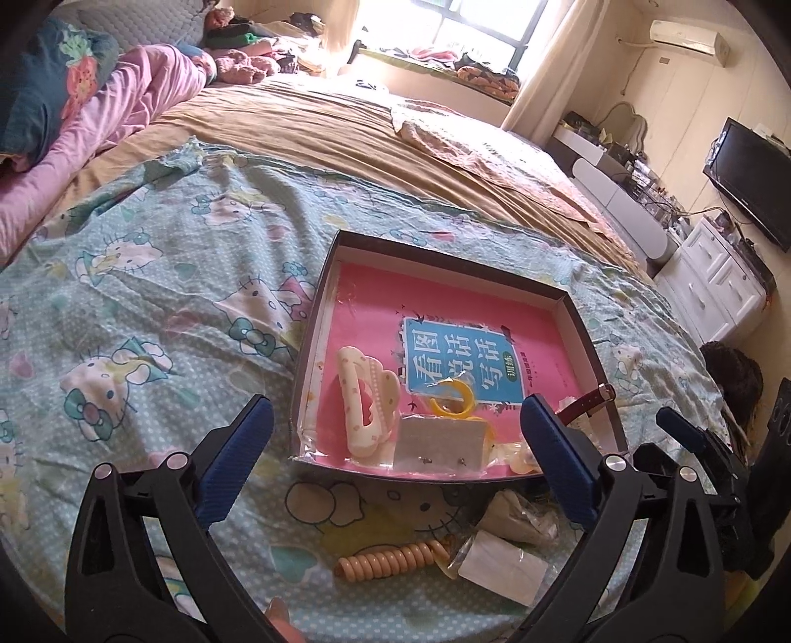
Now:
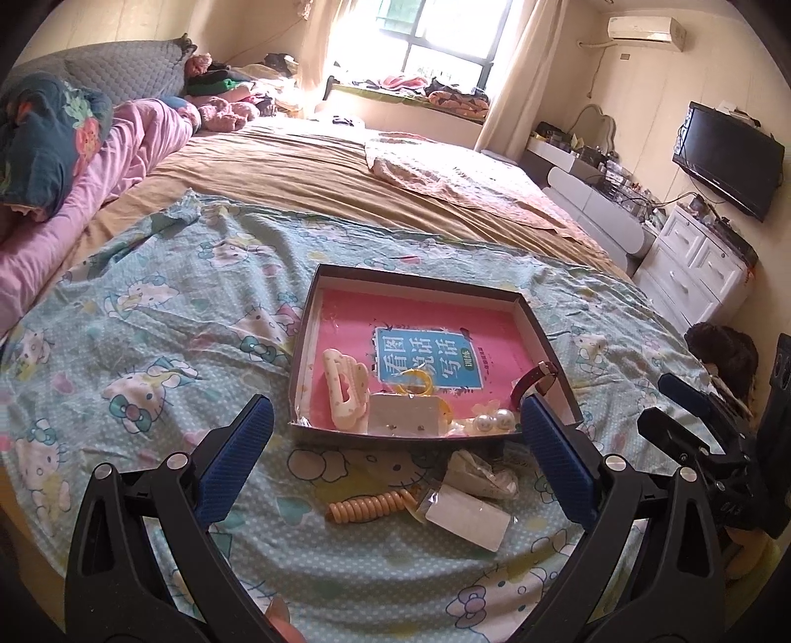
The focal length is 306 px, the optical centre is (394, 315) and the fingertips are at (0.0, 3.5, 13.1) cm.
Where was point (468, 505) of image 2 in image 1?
[507, 555]
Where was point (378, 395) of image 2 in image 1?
[411, 418]
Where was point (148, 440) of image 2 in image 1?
[109, 452]
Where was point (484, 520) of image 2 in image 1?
[523, 573]
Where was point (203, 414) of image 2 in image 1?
[176, 425]
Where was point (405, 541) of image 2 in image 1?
[430, 599]
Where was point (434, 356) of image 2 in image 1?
[474, 360]
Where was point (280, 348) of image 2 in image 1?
[281, 338]
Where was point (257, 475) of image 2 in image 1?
[245, 515]
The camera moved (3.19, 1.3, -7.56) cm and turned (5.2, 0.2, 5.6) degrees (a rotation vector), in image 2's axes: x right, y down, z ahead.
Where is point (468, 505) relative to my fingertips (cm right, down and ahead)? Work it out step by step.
Same point in image 1: (507, 555)
Lens distortion: too large to triangulate
Depth by eye ≈ 21.0 cm
Right of the camera ≈ 6.1 cm
Down from the camera ≈ 15.5 cm
From the fingertips = (right, down, depth) - fingertips = (6.1, 15.5, 21.0) - (0.0, 3.5, 13.1) = (6.1, 12.0, 7.9) cm
Between the fingers? no
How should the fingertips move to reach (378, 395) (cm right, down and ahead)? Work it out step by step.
Same point in image 1: (411, 418)
Lens distortion: small
Without the rotation = (411, 418) rotated by (-5.2, -0.2, -5.6) degrees = (422, 448)
Parallax in y = 448 - 395 = 53 px
Pixels from centre = 448 - 315 = 133 px
Depth = (focal length × move down - pixels from centre × move ahead) / parallax = (306 × 1.3 - 133 × (-7.56)) / 53 = (397.8 - (-1005.48)) / 53 = 1403.28 / 53 = 26.5 cm
Right of the camera = (x - centre x) × depth / focal length = (378 - 394) × 26.5 / 306 = -1.4 cm
Down from the camera = (y - centre y) × depth / focal length = (395 - 315) × 26.5 / 306 = 6.9 cm
From the fingertips = (right, down, depth) - fingertips = (-1.4, 6.9, 26.5) - (0.0, 3.5, 13.1) = (-1.4, 3.4, 13.4) cm
Between the fingers? no
